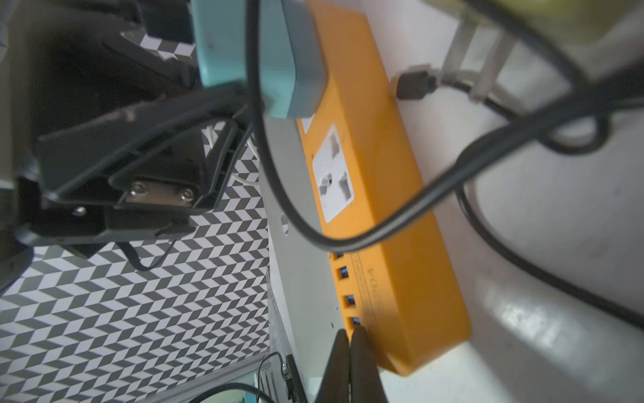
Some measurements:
Question: The spot at pixel (199, 125) — depth, in inches? Answer in JSON.
Answer: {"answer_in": 3.6}

Question: The spot at pixel (446, 355) to the spot at pixel (108, 272), how far, in inches? Answer in JSON.
Answer: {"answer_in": 22.4}

Question: How much more remote from the camera is the spot at pixel (215, 182) than the spot at pixel (358, 175), in inches? Answer in JSON.
Answer: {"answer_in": 1.5}

Question: The spot at pixel (67, 329) and the spot at pixel (215, 182): distance, in inches? Answer in JSON.
Answer: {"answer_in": 23.3}

Question: Need depth of the spot at pixel (263, 301) from the camera. Use inches. Answer in JSON.
Answer: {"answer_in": 24.7}

Question: How far is the spot at pixel (358, 175) from the spot at pixel (199, 125), in inches? Answer in JSON.
Answer: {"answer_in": 2.7}

